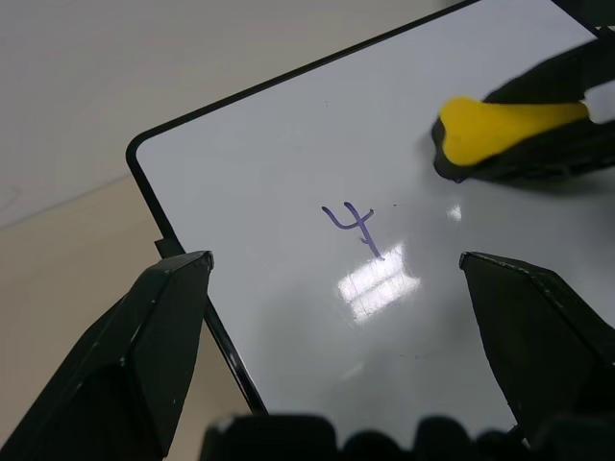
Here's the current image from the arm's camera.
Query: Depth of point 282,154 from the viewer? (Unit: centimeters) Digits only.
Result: 17.9
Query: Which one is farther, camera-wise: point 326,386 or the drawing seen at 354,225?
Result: drawing seen at 354,225
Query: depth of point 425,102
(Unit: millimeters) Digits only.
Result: 196
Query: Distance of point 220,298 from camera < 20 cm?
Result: yes
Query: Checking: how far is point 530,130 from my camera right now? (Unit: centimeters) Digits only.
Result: 16.1
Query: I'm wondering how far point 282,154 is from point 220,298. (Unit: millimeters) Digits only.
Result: 73
